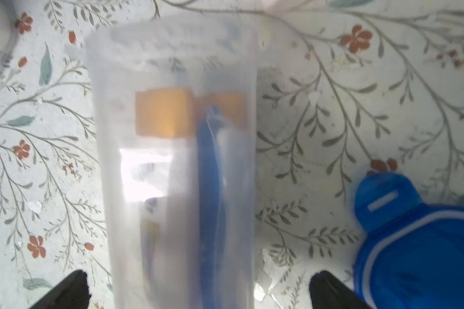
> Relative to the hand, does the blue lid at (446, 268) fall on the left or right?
Right, as far as I can tell.
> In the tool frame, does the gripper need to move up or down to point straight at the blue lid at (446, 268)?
You'd move down.
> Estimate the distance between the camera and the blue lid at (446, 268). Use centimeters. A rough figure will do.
Maybe 13 cm.
